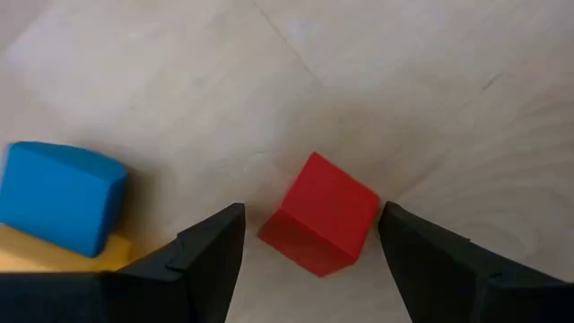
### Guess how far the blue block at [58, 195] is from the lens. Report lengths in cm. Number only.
9.7

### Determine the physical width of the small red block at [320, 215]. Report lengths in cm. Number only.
3.0

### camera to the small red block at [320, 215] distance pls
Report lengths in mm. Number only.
95

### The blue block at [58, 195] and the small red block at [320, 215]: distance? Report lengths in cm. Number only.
8.8

